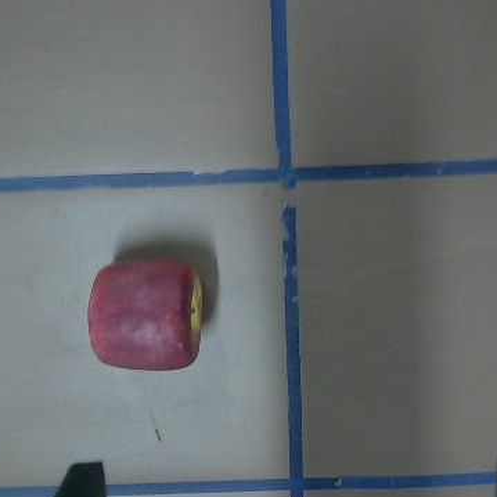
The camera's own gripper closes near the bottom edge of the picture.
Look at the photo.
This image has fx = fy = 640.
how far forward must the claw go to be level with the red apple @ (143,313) 0.237 m along the approach axis.
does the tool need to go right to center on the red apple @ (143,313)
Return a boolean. False
